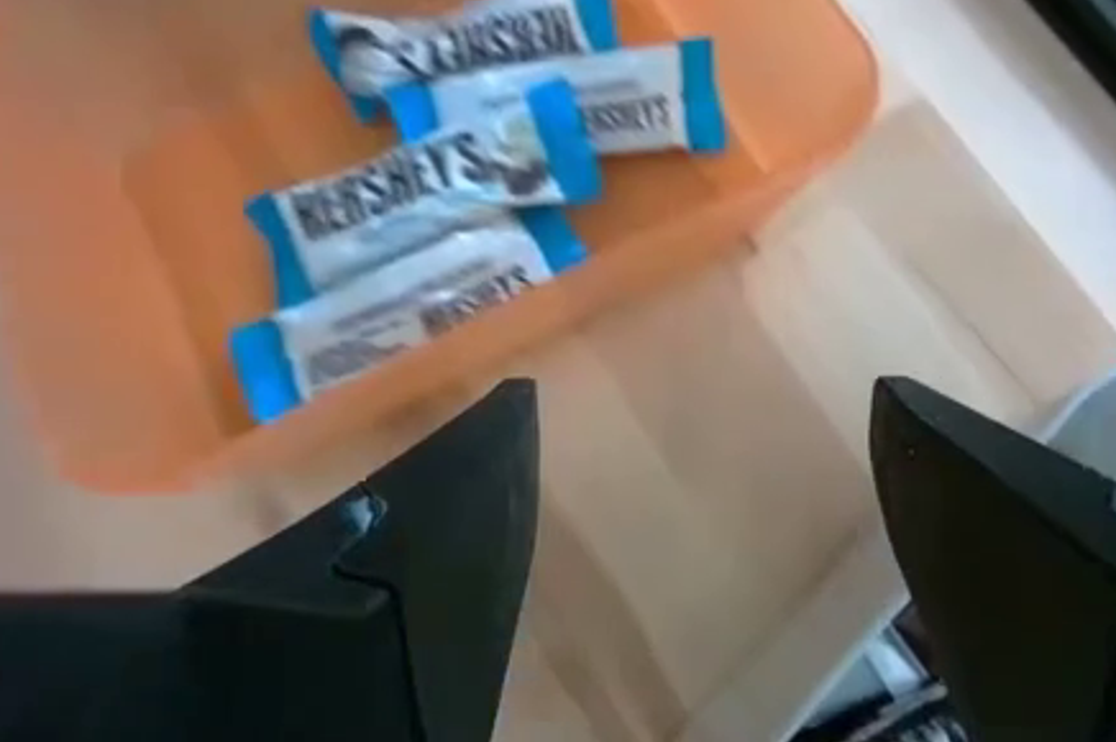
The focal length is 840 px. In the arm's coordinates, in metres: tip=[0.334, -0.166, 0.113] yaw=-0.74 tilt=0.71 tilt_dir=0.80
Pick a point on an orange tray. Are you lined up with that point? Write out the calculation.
Orange tray: pixel (131, 103)
Where the gripper would land if it went straight down: (675, 501)
Gap right in the image: about -0.152 m
Gap up in the image: about 0.105 m
Image right, in the arm's axes = (cos(yaw), sin(yaw)) = (cos(-0.74), sin(-0.74)) = (0.738, -0.674)
Image up, in the arm's axes = (-sin(yaw), cos(yaw)) = (0.674, 0.738)
Move = gap right * image right + gap up * image up = -0.152 * (0.738, -0.674) + 0.105 * (0.674, 0.738) = (-0.041, 0.180) m
Goal = tip + move = (0.334, -0.166) + (-0.041, 0.180) = (0.293, 0.014) m
Distance to move = sqrt((-0.041)^2 + 0.180^2) = 0.185 m
Lined up (within 0.02 m)? 0.185 >= 0.02, so no
